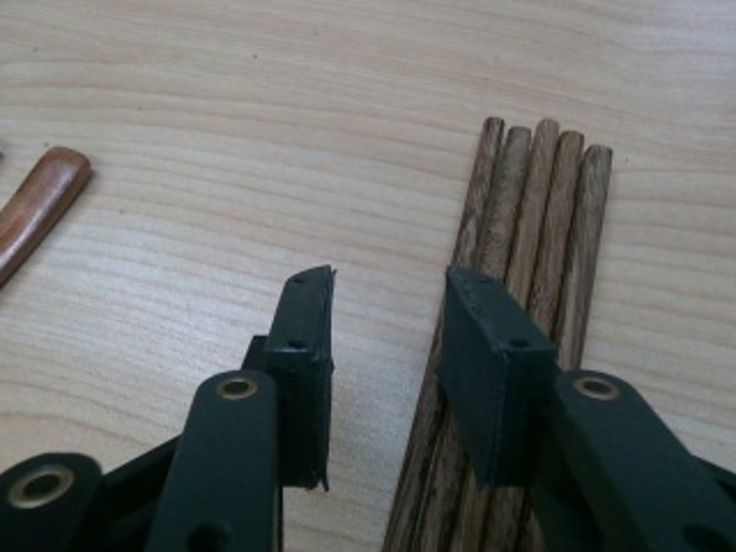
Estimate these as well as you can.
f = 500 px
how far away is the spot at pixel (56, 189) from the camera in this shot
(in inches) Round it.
6 inches

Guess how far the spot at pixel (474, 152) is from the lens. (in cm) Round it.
15 centimeters

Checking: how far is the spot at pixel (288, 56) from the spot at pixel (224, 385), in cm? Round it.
14 centimeters

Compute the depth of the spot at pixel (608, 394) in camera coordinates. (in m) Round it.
0.07 meters

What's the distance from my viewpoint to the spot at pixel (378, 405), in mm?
117 millimeters

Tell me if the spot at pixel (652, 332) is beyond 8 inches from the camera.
Nope

